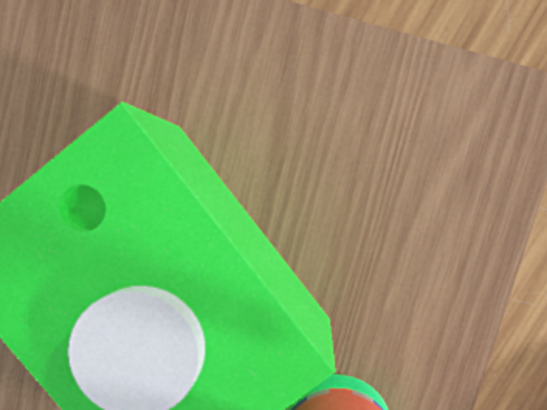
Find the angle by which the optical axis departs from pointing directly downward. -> 5°
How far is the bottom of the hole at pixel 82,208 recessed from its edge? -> 0.6 centimeters
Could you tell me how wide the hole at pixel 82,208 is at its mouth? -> 1.4 centimeters
